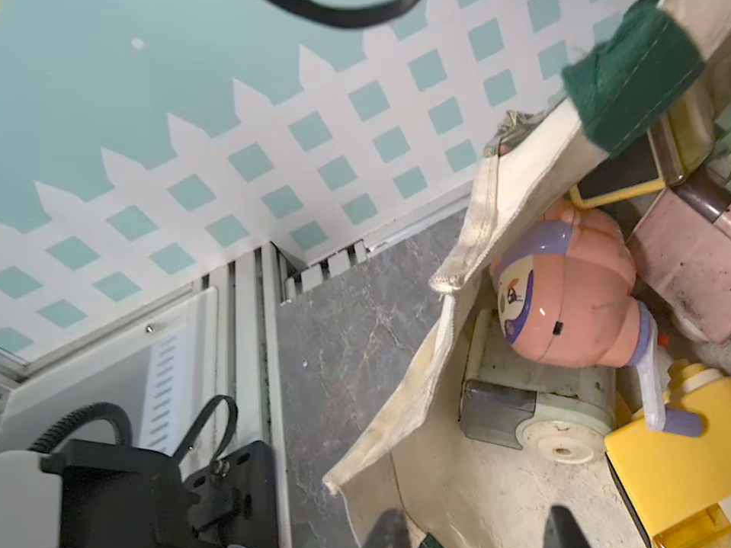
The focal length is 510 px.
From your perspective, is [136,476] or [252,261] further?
[252,261]

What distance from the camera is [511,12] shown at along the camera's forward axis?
1.448ft

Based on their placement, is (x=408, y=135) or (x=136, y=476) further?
(x=408, y=135)

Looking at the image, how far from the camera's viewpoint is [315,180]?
0.525 metres

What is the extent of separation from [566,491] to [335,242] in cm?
36.3

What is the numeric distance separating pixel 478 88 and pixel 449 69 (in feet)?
0.115

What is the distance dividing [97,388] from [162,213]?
0.555 feet

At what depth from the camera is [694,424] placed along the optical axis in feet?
0.727

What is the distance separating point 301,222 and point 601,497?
0.383 meters

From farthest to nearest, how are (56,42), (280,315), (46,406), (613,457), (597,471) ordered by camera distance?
(46,406), (280,315), (56,42), (597,471), (613,457)

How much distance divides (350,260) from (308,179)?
0.090 meters

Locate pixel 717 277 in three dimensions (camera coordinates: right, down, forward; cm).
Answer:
(18.9, 0.2, 24.2)

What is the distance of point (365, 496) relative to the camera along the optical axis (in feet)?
0.789

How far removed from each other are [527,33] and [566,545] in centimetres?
46.4

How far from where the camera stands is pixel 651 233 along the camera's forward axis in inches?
10.40

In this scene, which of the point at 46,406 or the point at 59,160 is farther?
the point at 46,406

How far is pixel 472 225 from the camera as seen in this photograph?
0.168 meters

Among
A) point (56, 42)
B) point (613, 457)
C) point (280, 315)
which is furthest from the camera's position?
point (280, 315)

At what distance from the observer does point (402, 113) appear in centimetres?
49.1

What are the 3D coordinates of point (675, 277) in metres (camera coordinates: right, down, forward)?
(0.175, 0.002, 0.259)

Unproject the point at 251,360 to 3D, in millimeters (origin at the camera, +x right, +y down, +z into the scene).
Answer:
(-92, 70, 485)

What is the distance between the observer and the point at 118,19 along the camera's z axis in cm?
42.2

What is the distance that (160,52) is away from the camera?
1.440ft
